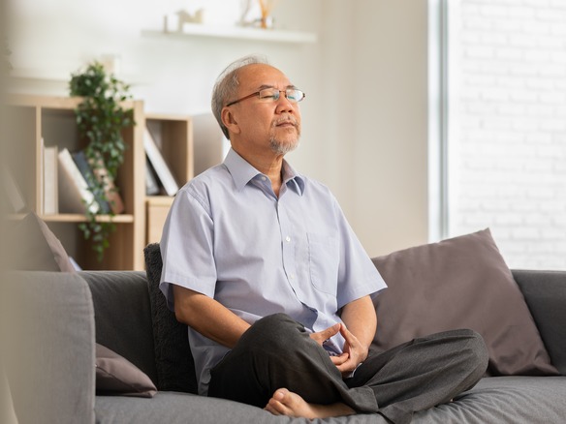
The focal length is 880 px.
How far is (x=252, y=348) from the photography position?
1.75 m

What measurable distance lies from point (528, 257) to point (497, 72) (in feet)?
3.14

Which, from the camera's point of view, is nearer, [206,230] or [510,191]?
[206,230]

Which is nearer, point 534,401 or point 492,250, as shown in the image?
point 534,401

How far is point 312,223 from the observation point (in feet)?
7.51

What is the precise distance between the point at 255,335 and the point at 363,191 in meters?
3.29

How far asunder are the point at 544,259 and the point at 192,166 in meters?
1.83

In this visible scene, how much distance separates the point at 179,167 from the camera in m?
4.52

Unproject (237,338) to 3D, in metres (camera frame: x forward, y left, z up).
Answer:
(1.94, 0.10, -0.28)

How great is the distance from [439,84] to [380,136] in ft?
1.55

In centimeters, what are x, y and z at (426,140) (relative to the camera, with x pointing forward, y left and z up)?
(455, -74, 37)

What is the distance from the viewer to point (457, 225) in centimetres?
455

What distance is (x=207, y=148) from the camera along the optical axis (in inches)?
182

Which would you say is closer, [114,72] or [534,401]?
[534,401]

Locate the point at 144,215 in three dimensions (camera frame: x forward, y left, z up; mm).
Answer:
(4302, 675, -17)

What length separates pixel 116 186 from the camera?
4420mm

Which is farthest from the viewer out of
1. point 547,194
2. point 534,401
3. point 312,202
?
point 547,194

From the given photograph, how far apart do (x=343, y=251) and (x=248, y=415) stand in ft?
2.67

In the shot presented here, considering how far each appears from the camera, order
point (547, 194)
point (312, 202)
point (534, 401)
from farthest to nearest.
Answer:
point (547, 194) > point (312, 202) > point (534, 401)

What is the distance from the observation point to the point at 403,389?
186 centimetres

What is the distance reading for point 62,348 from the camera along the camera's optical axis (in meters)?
1.41

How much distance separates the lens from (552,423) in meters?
1.96

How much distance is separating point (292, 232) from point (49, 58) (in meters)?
2.69
